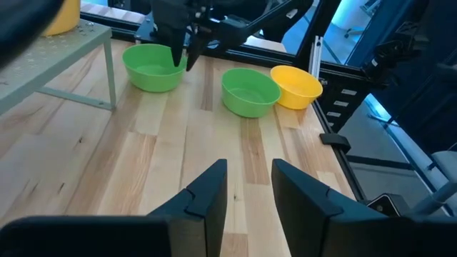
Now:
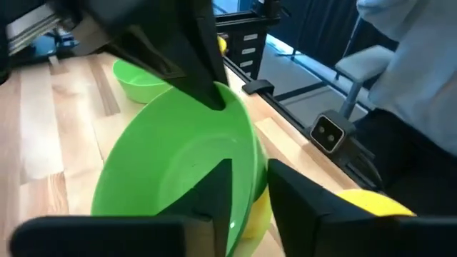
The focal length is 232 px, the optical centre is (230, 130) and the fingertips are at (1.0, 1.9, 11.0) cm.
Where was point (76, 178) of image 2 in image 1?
[162, 145]
